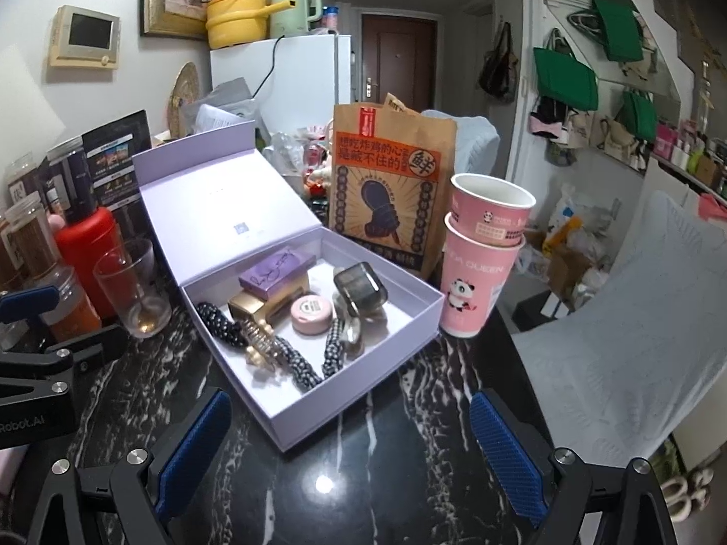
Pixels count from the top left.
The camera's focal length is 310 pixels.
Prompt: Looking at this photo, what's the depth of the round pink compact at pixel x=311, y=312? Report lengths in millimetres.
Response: 349 millimetres

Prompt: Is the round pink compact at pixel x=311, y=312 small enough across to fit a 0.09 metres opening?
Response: yep

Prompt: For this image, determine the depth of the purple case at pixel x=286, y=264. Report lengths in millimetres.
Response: 366 millimetres

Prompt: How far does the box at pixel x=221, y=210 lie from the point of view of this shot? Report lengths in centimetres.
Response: 40.6 centimetres

